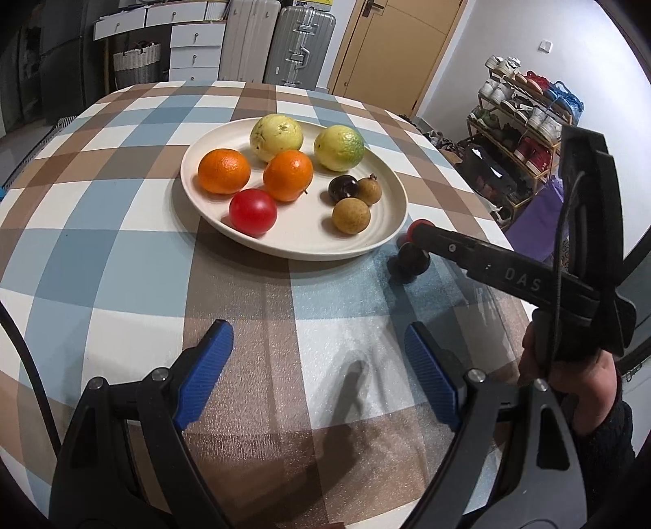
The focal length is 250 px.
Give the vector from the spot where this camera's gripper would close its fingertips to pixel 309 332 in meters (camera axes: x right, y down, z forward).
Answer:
(-0.005, 0.011, 0.012)

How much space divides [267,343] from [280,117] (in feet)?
0.610

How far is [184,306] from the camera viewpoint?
12.9 cm

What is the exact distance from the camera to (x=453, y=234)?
154 millimetres

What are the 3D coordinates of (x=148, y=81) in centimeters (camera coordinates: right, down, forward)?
(-114.8, -116.5, 107.8)

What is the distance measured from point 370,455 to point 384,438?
0.045ft

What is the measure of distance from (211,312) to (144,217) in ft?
0.326

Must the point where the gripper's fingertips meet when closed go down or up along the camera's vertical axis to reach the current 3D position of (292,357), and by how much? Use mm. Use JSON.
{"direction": "down", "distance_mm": 22}

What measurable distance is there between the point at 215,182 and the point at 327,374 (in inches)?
5.83

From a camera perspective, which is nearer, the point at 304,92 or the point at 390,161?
the point at 390,161

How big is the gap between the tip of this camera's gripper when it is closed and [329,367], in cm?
3.0

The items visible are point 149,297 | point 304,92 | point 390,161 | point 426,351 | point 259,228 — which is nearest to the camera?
point 426,351

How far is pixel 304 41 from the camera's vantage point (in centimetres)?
110.9

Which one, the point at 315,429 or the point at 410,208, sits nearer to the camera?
the point at 315,429

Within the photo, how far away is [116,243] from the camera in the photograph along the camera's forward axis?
0.137 meters

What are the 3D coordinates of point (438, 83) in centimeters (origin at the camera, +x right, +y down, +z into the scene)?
(118.1, -168.0, 182.6)

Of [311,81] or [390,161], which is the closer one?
[390,161]

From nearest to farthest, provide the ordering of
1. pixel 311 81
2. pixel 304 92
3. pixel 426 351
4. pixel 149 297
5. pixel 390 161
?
pixel 426 351
pixel 149 297
pixel 390 161
pixel 304 92
pixel 311 81

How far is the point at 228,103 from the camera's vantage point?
0.326 m

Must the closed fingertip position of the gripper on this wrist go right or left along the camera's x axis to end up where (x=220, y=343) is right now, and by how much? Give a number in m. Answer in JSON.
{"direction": "left", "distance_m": 0.043}

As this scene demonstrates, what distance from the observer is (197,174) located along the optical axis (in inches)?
6.55

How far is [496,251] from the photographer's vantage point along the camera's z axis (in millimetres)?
110

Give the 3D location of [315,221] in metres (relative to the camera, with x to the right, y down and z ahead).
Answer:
(-0.002, -0.026, 0.197)

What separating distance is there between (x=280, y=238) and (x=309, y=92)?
1.437 feet

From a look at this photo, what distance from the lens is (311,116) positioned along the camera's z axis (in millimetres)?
356

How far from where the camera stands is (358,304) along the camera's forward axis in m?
0.164

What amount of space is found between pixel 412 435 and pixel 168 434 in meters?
0.133
